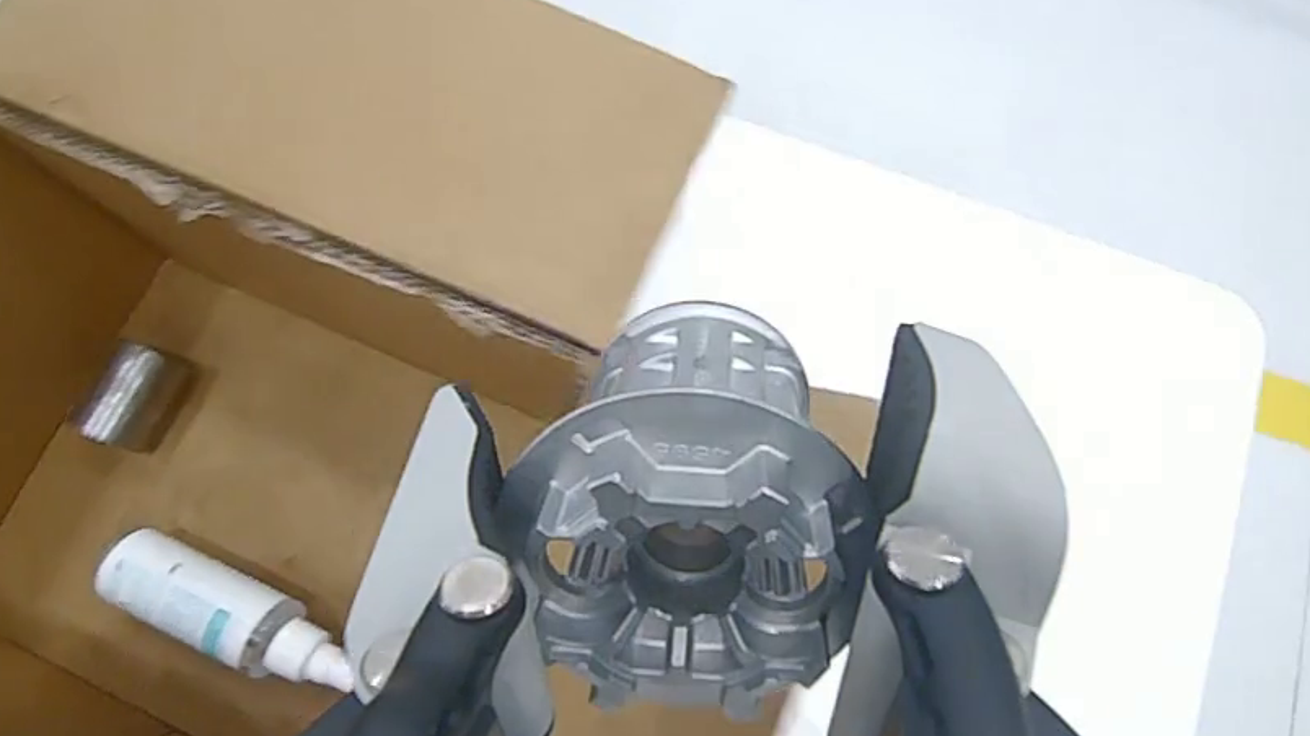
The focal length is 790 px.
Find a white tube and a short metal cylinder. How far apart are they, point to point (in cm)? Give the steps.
White tube: pixel (153, 577), depth ≈ 36.2 cm
Short metal cylinder: pixel (139, 391), depth ≈ 39.9 cm
Offset in the image plane ≈ 9.1 cm
Depth offset = 39.9 - 36.2 = 3.7 cm
Distance = sqrt(offset in the image plane^2 + depth offset^2) = sqrt(9.1^2 + 3.7^2) = 9.8 cm
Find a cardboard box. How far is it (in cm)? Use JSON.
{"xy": [277, 147], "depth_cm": 29.3}
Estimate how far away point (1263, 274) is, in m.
1.162
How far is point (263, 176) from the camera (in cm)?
29.1
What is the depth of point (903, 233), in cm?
46.8
